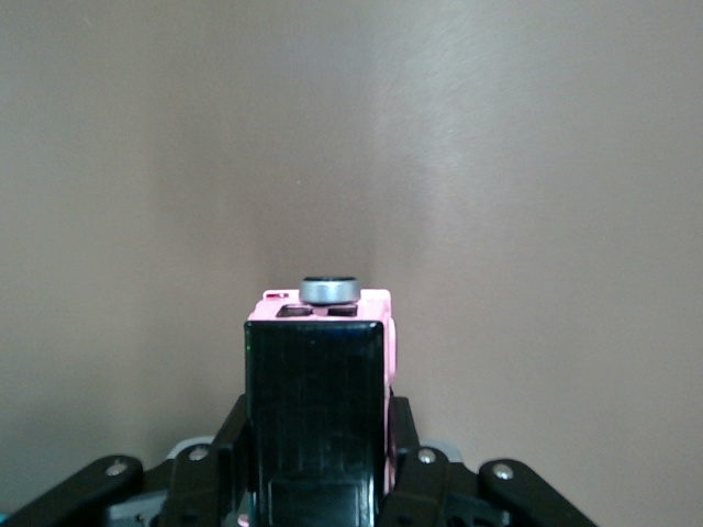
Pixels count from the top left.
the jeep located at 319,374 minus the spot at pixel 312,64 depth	-90 mm
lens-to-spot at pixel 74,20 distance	218 mm
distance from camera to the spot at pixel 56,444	227 mm
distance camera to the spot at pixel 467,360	217 mm
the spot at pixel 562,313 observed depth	214 mm
